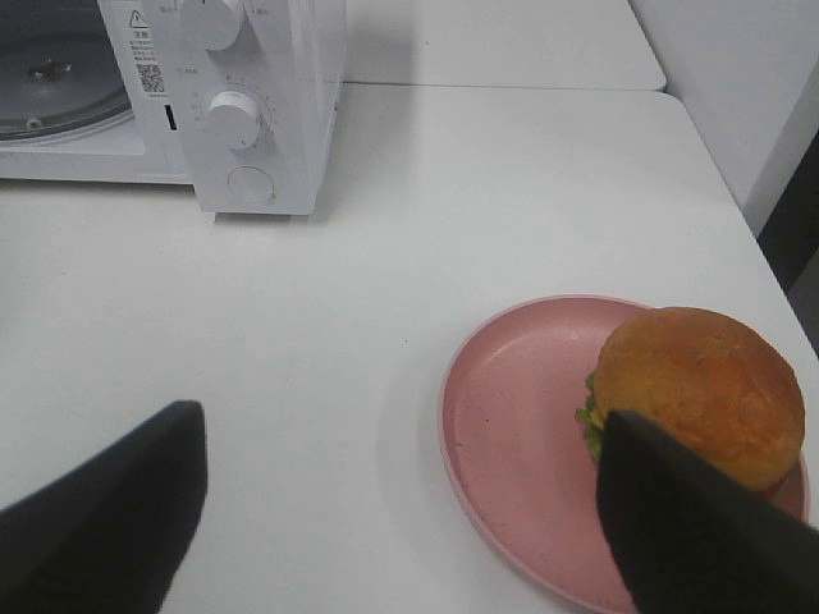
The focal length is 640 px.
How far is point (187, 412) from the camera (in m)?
0.11
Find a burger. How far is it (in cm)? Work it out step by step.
Location: (698, 383)
Endpoints: (590, 374), (803, 416)
Span in pixels = sqrt((803 - 590)**2 + (416 - 374)**2) = 217 px
Physical span ~ 10.2 cm
Distance from the camera = focal length * physical span / span in pixels = 640 * 10.2 / 217 = 30.1 cm
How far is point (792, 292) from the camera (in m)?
0.57
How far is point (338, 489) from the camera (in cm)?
37.2
